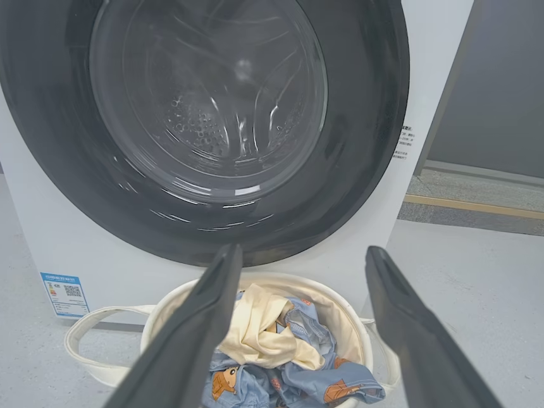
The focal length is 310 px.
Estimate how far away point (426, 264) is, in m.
1.015
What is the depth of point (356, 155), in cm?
41.8
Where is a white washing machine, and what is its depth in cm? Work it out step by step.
Pixel: (209, 124)
Opposite edges: (0, 159), (417, 159)
Apparent size = 417 - 0 = 417 px
Real size ~ 59.5 cm
Distance from the camera = focal length * real size / apparent size = 310 * 59.5 / 417 = 44.2 cm
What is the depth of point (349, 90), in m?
0.379
